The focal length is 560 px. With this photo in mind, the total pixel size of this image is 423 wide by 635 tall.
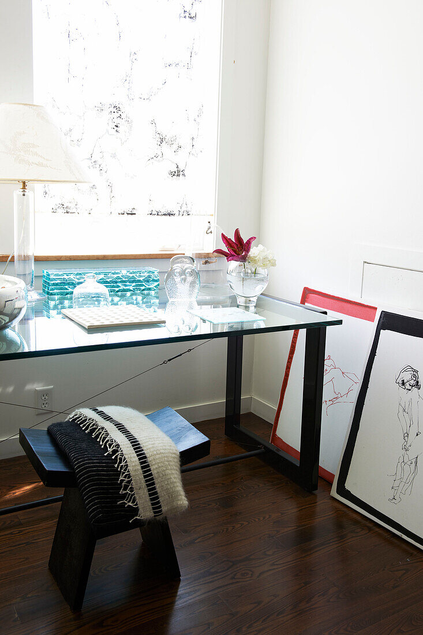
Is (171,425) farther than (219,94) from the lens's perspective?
No

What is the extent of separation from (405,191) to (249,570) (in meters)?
1.49

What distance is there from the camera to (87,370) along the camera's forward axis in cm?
261

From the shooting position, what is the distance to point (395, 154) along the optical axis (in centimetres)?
218

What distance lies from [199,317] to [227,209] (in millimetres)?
1049

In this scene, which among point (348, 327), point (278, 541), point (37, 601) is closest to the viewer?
point (37, 601)

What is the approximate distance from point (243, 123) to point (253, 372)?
1338 mm

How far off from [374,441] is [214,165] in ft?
5.06

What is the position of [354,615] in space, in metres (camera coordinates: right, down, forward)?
(0.42, 0.87, 1.63)

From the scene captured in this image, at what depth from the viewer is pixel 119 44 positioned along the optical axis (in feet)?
8.18

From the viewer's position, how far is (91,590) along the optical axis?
170 centimetres

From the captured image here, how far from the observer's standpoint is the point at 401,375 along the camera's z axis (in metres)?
2.08

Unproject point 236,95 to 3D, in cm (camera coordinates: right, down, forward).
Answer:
(13, -111, 279)

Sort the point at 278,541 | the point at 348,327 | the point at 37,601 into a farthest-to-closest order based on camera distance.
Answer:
1. the point at 348,327
2. the point at 278,541
3. the point at 37,601

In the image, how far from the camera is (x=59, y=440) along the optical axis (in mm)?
1641

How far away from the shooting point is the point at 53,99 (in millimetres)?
2385

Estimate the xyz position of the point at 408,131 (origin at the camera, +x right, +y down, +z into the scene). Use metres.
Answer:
(0.75, -0.71, 2.12)

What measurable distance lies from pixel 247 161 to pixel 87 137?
853 mm

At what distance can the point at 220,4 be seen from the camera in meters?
2.68

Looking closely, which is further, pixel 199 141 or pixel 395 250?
pixel 199 141

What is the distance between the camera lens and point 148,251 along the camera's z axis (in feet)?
9.00

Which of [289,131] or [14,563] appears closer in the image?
[14,563]

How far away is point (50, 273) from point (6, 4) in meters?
1.07
